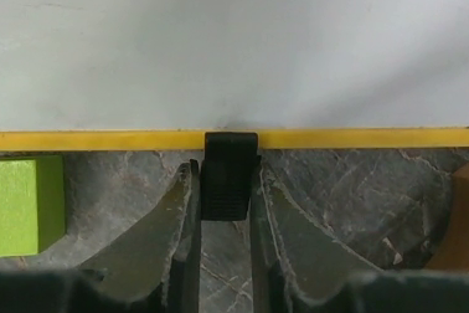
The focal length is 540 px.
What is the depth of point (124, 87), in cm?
13.5
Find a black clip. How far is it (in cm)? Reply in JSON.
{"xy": [231, 148], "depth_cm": 13.8}
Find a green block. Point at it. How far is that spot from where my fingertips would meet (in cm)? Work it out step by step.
Where the fingertips would meet: at (228, 174), depth ≈ 15.0 cm
Green block: at (5, 191), depth ≈ 13.9 cm
Forward = object depth - fingertip depth = 13.9 - 15.0 = -1.1 cm
Right of the fingertips ≈ -5.8 cm
Down from the fingertips ≈ 0.4 cm
Straight-line distance = √(forward² + right² + down²) = √((-1.1)² + (-5.8)² + 0.4²) = 5.9 cm
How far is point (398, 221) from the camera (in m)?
0.167
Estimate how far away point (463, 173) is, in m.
0.161
